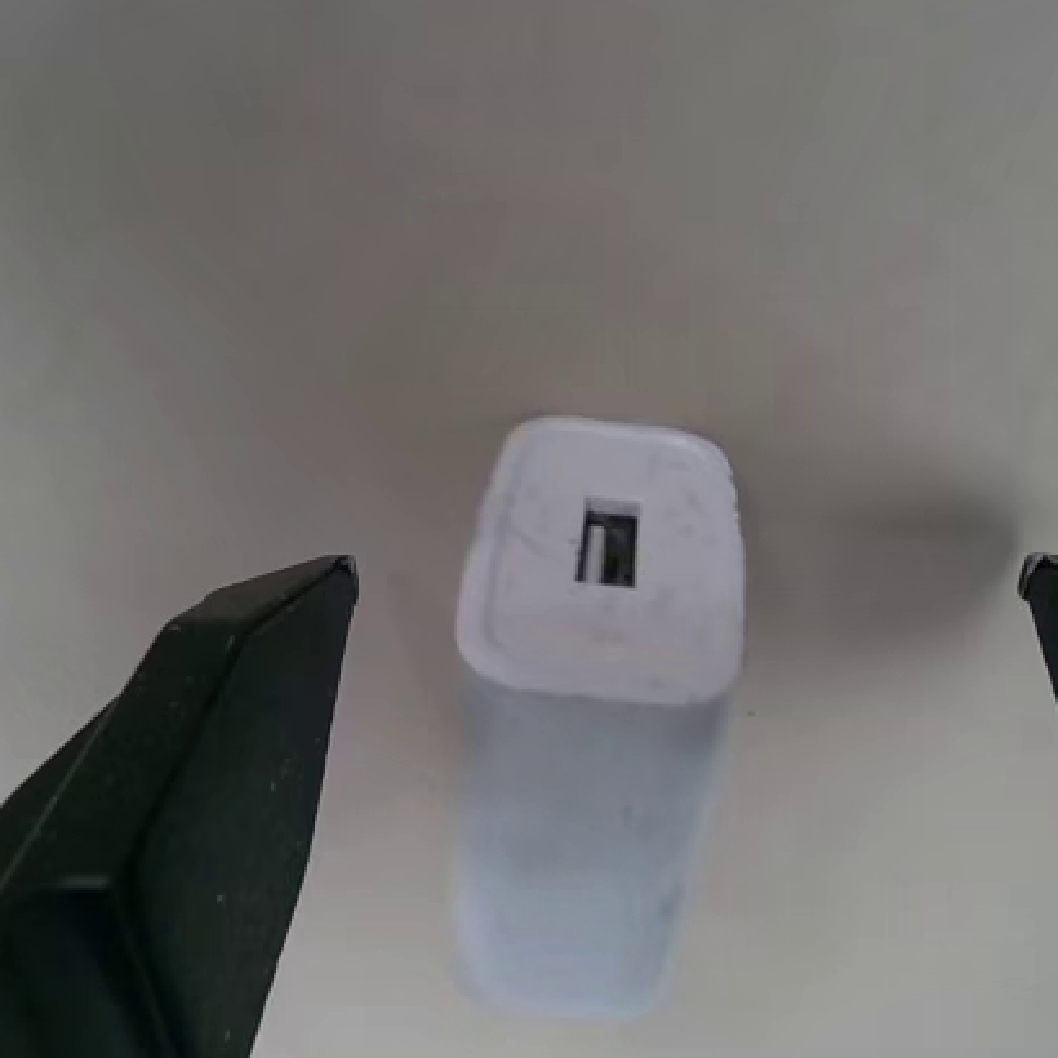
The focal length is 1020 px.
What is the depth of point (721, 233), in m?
0.089
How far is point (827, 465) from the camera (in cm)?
10.3
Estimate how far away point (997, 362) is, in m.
0.095
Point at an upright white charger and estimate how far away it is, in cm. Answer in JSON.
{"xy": [602, 667], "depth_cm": 8.4}
